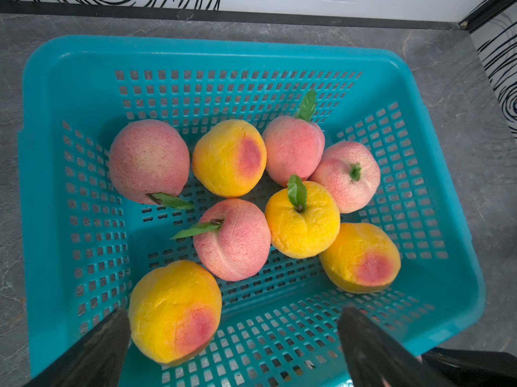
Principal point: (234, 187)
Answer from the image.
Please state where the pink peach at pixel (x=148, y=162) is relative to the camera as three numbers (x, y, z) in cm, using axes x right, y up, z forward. (-6.8, 2.2, 17.7)
